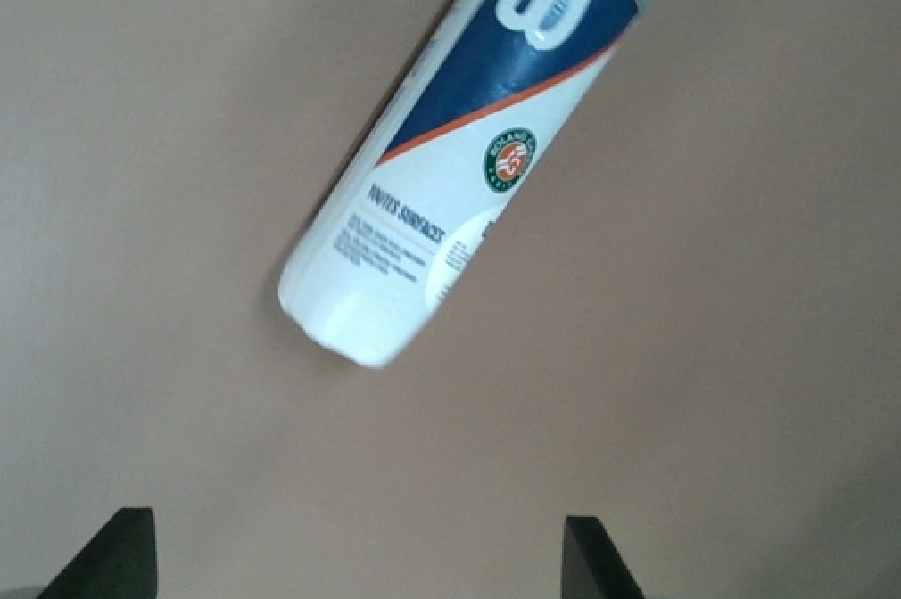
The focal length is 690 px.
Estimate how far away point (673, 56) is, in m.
0.389
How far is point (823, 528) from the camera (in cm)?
57.0
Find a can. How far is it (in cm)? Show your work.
Pixel: (534, 24)
Endpoints: (393, 97), (523, 181)
Span in pixels = √((523 - 393)² + (181 - 97)²) = 155 px
True span ≈ 7.1 cm
Depth = focal length × true span / span in pixels = 690 × 7.1 / 155 = 31.6 cm
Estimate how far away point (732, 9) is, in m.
0.389
